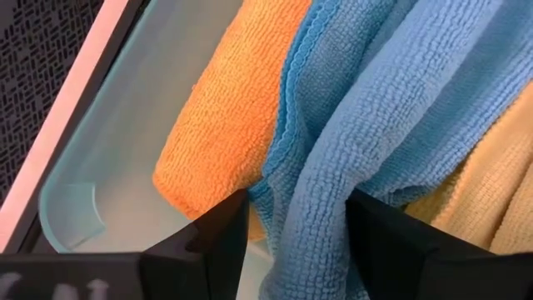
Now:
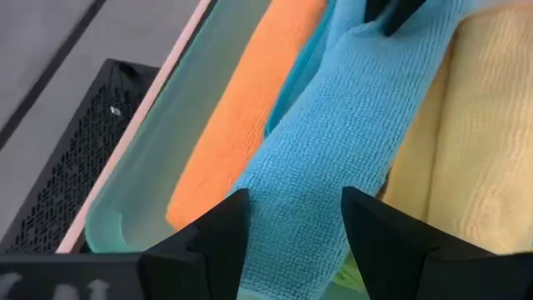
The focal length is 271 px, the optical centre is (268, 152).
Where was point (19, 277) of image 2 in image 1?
on the gripper
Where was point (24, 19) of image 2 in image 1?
out of view
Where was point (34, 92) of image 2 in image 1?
out of view
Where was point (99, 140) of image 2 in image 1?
[53, 15]
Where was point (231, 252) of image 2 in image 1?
on the gripper
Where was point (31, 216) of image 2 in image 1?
out of view
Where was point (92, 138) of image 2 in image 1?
[43, 11]
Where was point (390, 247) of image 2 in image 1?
on the gripper
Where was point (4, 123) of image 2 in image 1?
out of view
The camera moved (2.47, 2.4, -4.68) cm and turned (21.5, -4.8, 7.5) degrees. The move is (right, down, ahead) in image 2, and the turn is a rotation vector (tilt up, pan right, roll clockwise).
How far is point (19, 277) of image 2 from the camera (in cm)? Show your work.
In image 1: it moves with the camera, so can't triangulate
Estimated depth ≈ 3.5 cm
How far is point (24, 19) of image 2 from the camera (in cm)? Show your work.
In image 1: out of view, so can't triangulate
Estimated depth ≈ 133.6 cm
